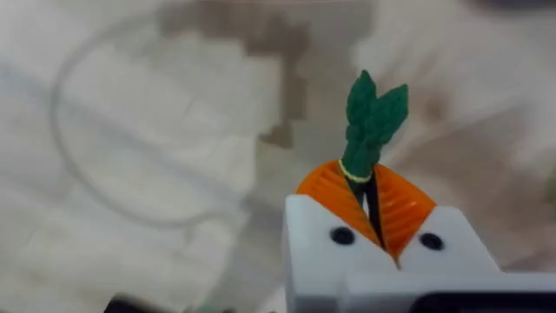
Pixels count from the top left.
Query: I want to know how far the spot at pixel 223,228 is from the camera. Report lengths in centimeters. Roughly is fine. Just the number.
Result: 28
